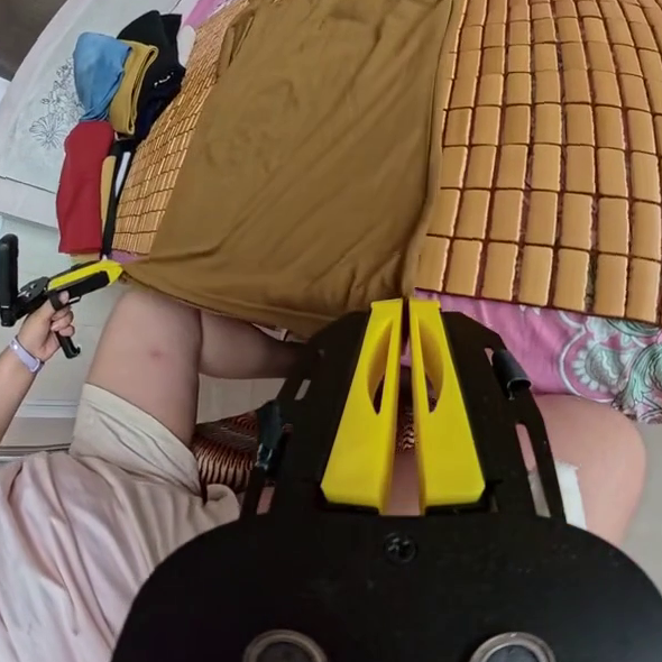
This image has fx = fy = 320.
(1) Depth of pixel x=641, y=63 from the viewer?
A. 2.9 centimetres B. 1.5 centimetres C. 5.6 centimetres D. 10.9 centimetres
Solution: D.
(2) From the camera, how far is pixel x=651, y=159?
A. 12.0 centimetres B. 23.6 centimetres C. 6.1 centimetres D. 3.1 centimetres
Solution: A.
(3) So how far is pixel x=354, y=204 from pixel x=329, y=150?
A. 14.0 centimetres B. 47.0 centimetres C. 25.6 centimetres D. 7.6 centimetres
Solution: D.
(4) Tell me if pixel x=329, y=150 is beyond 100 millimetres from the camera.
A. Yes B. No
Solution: A.
